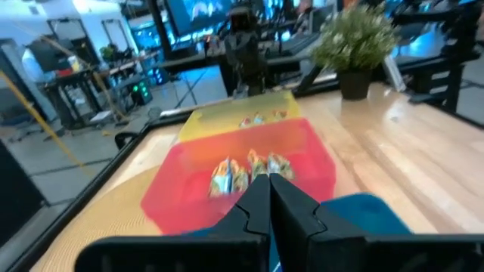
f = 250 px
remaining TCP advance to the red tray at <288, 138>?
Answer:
34.2 centimeters
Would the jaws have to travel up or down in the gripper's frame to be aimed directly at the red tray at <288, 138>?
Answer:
down
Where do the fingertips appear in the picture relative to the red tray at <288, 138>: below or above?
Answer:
below
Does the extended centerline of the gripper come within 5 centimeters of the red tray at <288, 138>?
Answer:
no
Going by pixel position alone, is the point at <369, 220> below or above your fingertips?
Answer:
below
